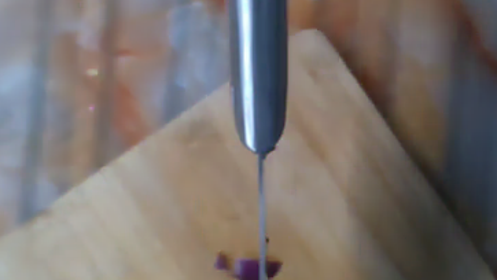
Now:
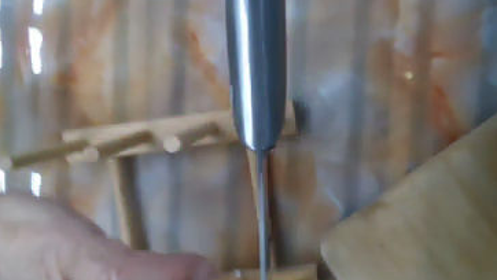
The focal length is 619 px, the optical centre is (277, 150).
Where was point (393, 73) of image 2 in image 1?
[77, 70]
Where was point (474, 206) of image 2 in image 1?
[145, 218]
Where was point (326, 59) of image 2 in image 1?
[6, 52]
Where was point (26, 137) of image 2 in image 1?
out of view
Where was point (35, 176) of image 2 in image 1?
out of view
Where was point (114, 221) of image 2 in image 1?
out of view
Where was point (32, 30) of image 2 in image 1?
out of view
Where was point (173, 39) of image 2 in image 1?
out of view
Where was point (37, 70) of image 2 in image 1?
out of view
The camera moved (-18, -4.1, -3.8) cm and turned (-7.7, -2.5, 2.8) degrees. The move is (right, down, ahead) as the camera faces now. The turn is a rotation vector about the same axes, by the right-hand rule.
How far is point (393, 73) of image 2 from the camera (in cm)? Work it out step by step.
Match in image 1: (77, 70)
Lens distortion: small
With the camera's turn undone = (77, 70) rotated by (7.7, 2.5, -2.8) degrees = (96, -5)
Shift in x = 96 - 393 = -297 px
Pixels from centre = 96 - 277 = -181 px
Depth = (focal length * move right - pixels from centre * move ahead) / shift = (619 * (-18) - (-181) * (-3.8)) / (-297) = (-11142 - 687.8) / (-297) = -11829.8 / (-297) = 39.8 cm
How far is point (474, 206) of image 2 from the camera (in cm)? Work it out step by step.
Match in image 1: (145, 218)
Lens distortion: small
With the camera's turn undone = (145, 218) rotated by (7.7, 2.5, -2.8) degrees = (175, 140)
Shift in x = 175 - 474 = -299 px
Pixels from centre = 175 - 277 = -102 px
Depth = (focal length * move right - pixels from centre * move ahead) / shift = (619 * (-18) - (-102) * (-3.8)) / (-299) = (-11142 - 387.6) / (-299) = -11529.6 / (-299) = 38.6 cm
